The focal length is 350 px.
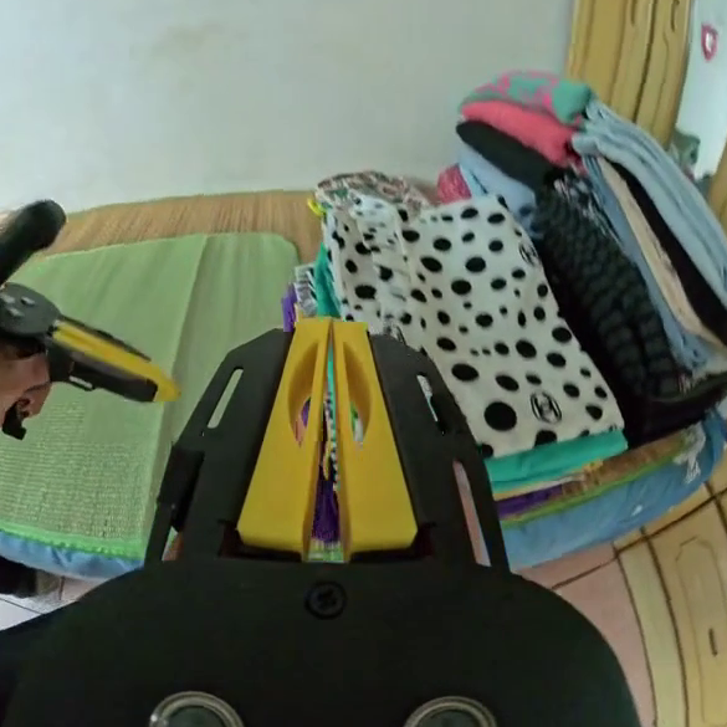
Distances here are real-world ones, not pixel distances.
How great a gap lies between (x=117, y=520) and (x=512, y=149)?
101.3cm

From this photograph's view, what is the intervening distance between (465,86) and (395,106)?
24.4 centimetres

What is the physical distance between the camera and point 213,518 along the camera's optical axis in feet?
0.199

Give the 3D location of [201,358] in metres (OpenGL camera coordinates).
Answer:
(-0.286, 0.006, -0.575)

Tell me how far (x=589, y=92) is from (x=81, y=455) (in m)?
1.093

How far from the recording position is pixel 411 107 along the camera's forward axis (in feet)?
2.975

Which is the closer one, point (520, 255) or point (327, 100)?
point (520, 255)

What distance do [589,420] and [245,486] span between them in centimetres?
37.2

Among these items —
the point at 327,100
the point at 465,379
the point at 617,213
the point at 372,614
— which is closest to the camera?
the point at 372,614

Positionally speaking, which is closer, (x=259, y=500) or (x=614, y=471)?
(x=259, y=500)

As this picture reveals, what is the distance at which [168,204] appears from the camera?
95.0 centimetres

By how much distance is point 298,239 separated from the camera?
86.0 cm

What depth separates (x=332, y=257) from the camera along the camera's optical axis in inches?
15.19

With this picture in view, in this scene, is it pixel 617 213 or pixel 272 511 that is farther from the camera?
pixel 617 213

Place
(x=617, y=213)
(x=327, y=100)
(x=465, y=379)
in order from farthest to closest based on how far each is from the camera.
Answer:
(x=327, y=100) > (x=617, y=213) > (x=465, y=379)

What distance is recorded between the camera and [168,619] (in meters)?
0.041

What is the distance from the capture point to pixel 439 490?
71mm

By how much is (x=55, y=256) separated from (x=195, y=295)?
56.8 cm

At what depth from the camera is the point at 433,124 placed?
95.9 cm

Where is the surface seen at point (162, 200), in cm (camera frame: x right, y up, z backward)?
(-67.8, 54.7, -97.0)

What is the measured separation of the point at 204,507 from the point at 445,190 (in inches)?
42.02

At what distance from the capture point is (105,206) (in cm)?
93.5

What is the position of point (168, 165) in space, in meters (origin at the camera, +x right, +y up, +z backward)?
(-0.629, 0.640, -0.903)
